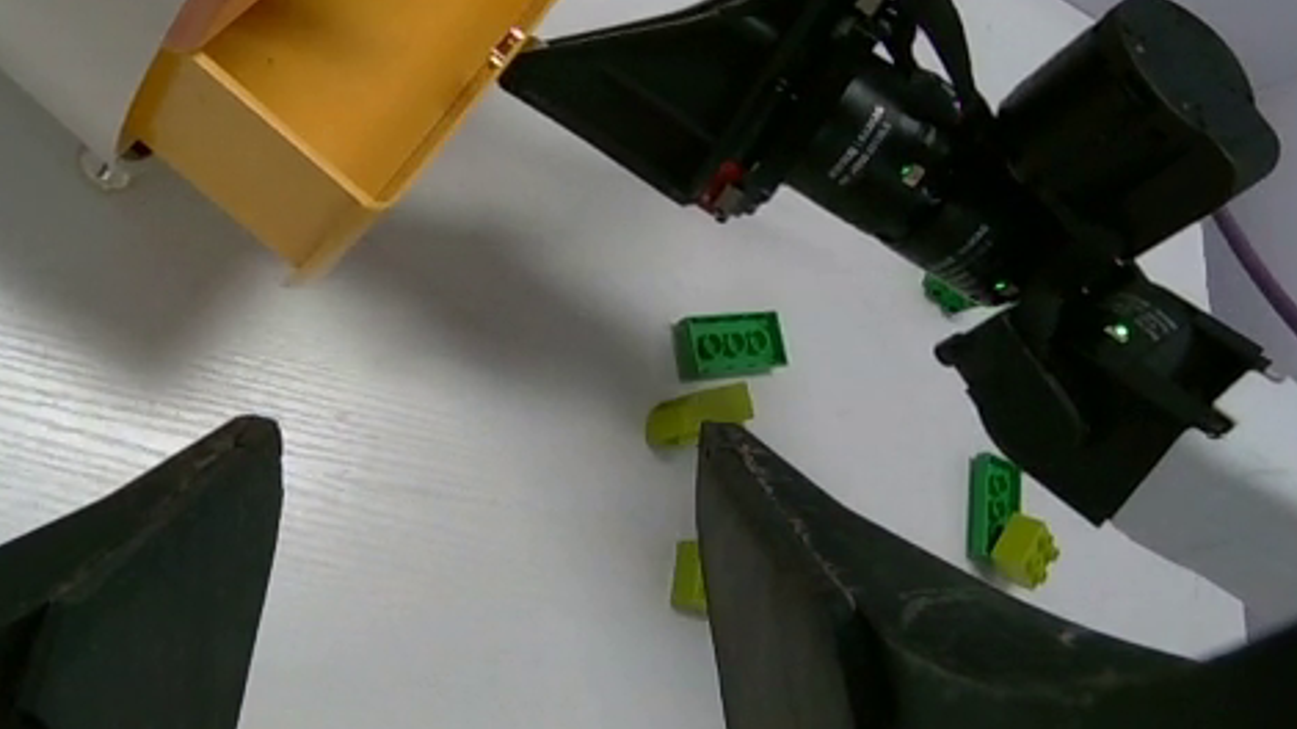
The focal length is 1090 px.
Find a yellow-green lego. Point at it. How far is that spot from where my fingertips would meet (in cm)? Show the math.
Where the fingertips would meet: at (483, 444), depth ≈ 14.9 cm
Yellow-green lego: at (674, 421), depth ≈ 54.0 cm
Ahead = object depth − fingertip depth = 54.0 − 14.9 = 39.1 cm
Right of the fingertips ≈ 8.1 cm
Down from the fingertips ≈ 3.2 cm
Distance = √(ahead² + right² + down²) = √(39.1² + 8.1² + 3.2²) = 40.1 cm
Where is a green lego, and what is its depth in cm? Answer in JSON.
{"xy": [713, 346], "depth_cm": 57.8}
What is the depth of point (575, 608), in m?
0.509
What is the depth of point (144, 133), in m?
0.335
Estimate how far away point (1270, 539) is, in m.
0.338
